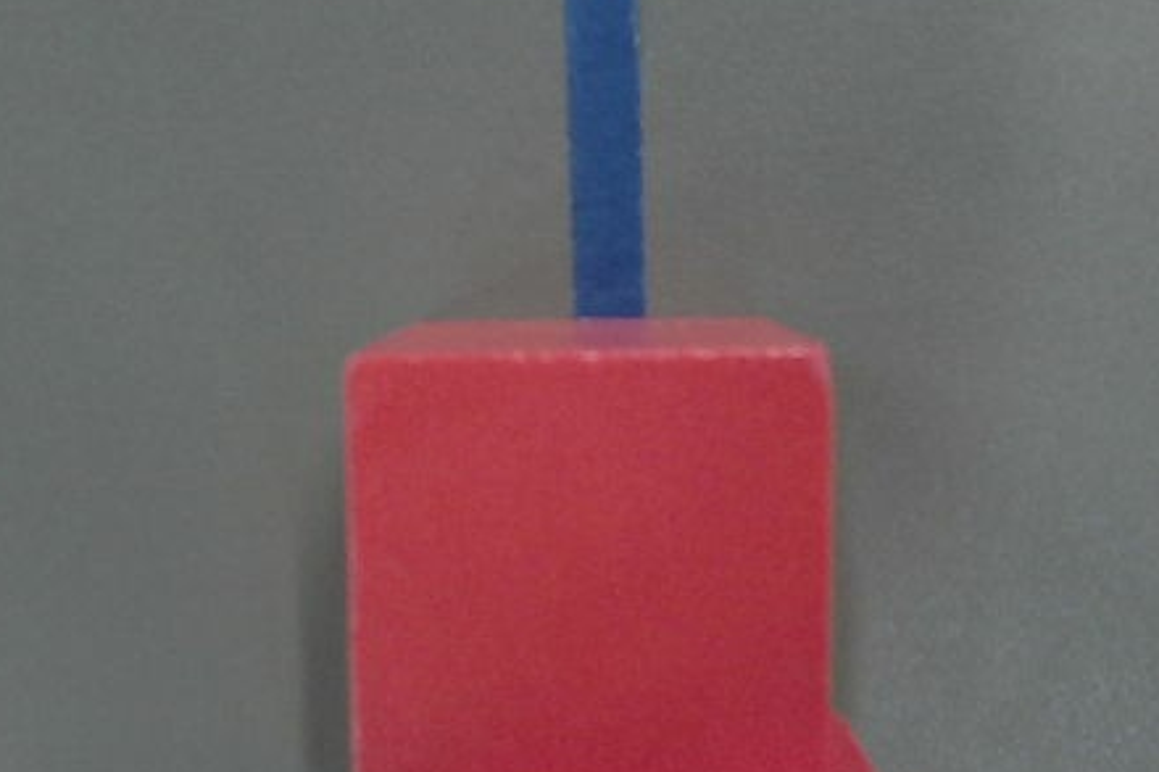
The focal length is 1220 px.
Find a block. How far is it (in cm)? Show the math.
Location: (588, 501)
Endpoints: (351, 577), (831, 577)
Size in pixels = 831 - 351 = 480 px
True size ~ 4.8 cm
Depth = focal length * true size / size in pixels = 1220 * 4.8 / 480 = 12.2 cm
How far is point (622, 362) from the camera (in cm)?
11.8
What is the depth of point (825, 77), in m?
0.164
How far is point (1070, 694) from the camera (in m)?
0.173
